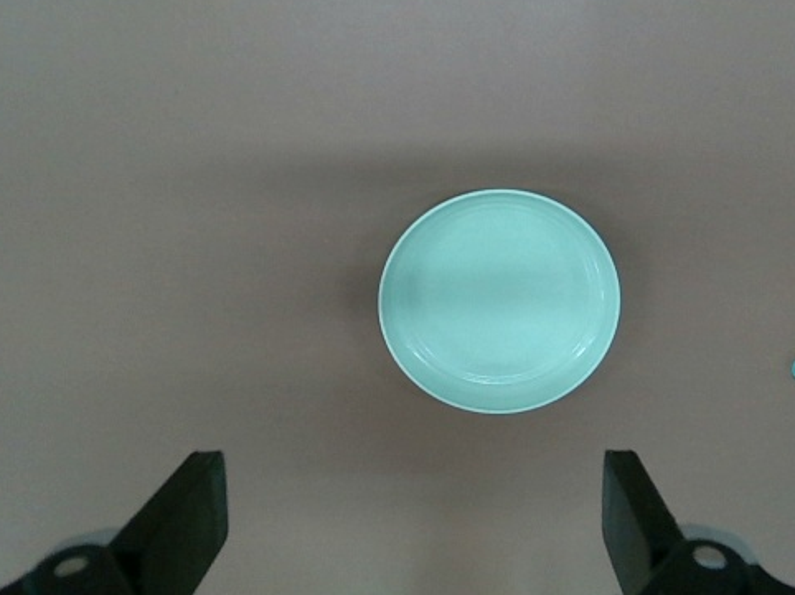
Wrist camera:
need to line the fingers up with the green plate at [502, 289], which way, left or right? right
Question for the scene: gripper goes 20 cm ahead in its facing direction — is the green plate still beyond it? (Y/N) Y
